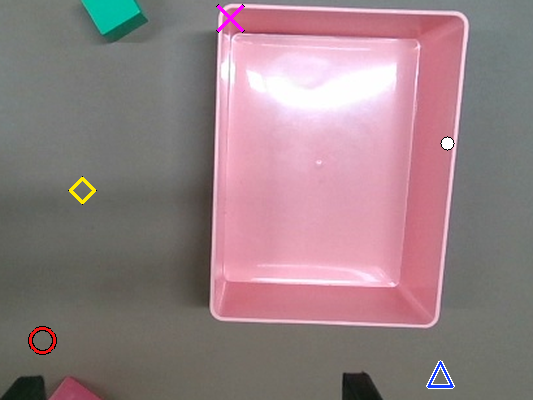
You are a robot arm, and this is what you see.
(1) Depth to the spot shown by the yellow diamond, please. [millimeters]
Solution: 595 millimetres or so.
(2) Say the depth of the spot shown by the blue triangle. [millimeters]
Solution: About 659 millimetres from the camera.
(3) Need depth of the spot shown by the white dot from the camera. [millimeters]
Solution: Somewhere near 522 millimetres.
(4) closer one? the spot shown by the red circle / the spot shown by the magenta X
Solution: It's the spot shown by the magenta X.
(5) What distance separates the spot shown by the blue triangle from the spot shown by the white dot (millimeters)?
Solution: Best guess: 315 millimetres.
